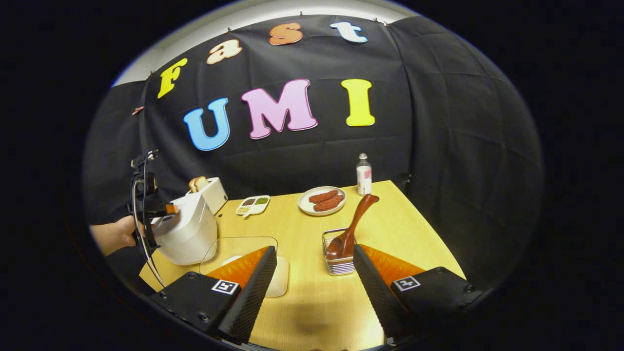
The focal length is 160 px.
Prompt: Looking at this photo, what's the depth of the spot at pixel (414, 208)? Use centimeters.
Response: 46.4 cm.

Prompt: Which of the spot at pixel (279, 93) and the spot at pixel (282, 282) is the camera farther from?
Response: The spot at pixel (279, 93).

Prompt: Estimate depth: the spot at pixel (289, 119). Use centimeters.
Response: 71.9 cm.

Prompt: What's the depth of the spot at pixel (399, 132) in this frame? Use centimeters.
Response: 79.2 cm.

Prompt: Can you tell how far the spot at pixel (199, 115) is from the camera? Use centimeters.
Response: 64.1 cm.

